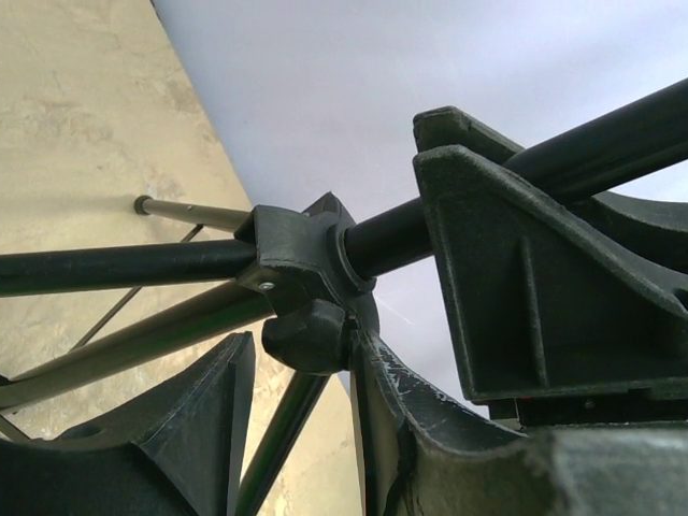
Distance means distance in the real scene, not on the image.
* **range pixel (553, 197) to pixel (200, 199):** 0.443 m
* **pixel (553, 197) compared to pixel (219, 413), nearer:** pixel (219, 413)
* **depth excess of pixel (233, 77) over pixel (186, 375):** 0.490 m
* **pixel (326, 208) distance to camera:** 0.170 m
